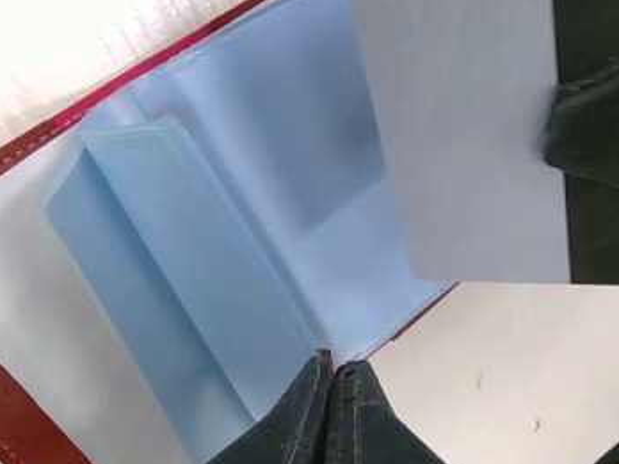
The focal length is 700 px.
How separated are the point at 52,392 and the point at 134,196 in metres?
0.054

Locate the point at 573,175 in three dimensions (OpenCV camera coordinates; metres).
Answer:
(0.050, -0.011, 0.128)

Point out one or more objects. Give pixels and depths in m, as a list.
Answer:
- credit card (475, 82): 0.126 m

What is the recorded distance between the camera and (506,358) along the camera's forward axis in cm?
23.8

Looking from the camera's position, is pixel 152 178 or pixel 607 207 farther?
pixel 152 178

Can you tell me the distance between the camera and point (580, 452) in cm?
26.2

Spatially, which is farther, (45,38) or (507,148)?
(45,38)

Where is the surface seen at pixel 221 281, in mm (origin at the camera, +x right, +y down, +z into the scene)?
(-20, 12, 166)

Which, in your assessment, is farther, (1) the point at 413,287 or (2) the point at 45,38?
(1) the point at 413,287

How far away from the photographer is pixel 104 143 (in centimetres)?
16.7

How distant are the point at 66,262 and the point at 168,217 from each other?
30 mm

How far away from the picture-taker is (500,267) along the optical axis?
14.5 cm

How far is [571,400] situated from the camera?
0.255 metres

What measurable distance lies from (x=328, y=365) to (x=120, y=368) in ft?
0.233

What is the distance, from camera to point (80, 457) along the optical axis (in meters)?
0.182

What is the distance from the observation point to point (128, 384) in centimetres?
18.4

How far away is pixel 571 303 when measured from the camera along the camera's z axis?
0.809 ft

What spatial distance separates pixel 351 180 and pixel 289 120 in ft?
0.079
